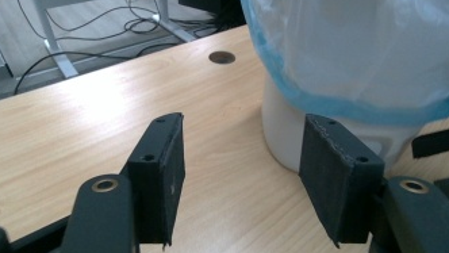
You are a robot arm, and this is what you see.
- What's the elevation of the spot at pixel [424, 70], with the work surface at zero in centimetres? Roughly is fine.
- about 16 cm
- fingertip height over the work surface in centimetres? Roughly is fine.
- about 19 cm
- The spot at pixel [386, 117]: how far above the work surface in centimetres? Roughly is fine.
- about 11 cm
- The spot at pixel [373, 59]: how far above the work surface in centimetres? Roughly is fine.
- about 17 cm
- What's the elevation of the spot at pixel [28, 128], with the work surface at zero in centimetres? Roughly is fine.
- about 0 cm
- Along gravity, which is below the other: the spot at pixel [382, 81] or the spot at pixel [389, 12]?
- the spot at pixel [382, 81]
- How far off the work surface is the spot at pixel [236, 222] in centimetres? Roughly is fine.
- about 0 cm
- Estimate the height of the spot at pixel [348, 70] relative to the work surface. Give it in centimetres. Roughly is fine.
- about 15 cm
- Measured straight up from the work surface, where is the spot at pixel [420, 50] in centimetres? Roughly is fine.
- about 18 cm
